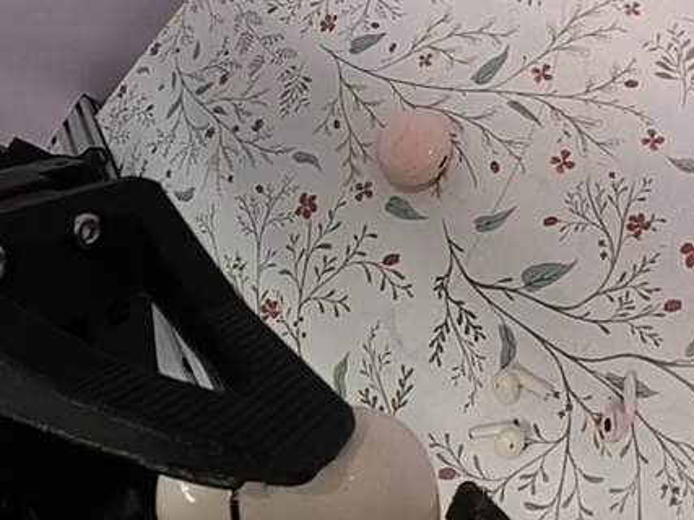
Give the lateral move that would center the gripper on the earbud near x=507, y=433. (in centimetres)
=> right 11.2cm
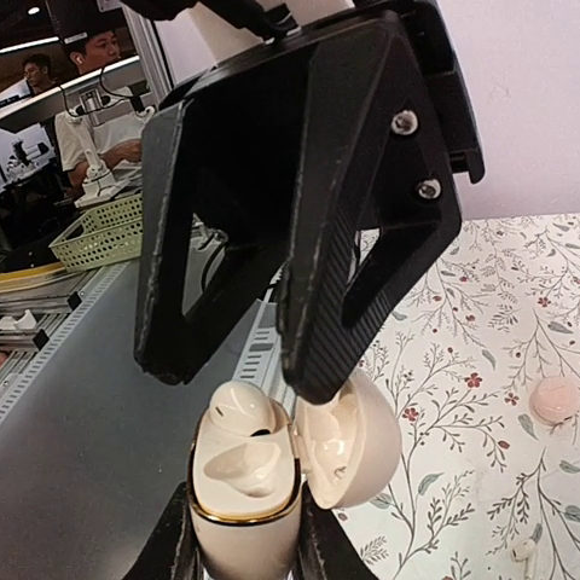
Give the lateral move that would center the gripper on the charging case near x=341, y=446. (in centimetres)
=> right 1.9cm
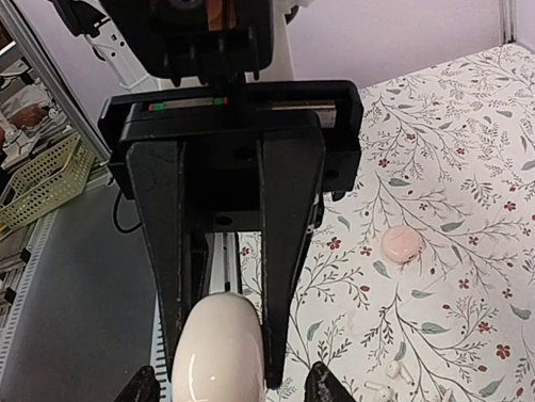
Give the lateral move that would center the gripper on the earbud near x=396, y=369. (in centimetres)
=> right 17.4cm
